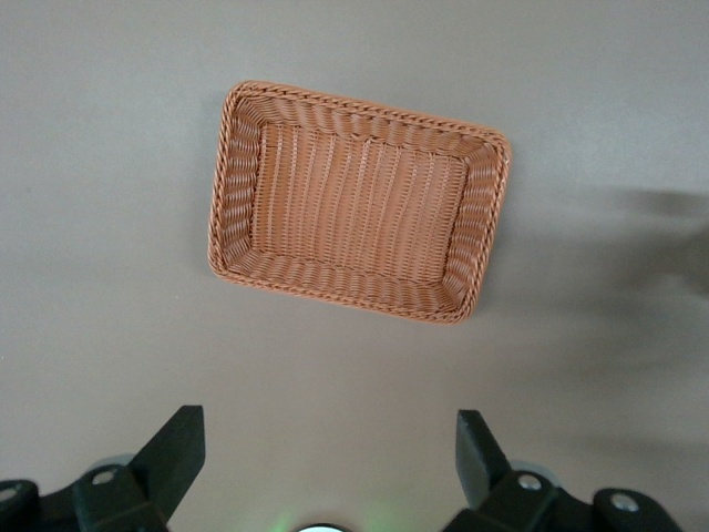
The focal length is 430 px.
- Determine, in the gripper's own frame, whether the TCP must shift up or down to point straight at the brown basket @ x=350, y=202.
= up
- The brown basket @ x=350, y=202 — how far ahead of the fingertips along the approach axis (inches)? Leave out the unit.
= 16.7
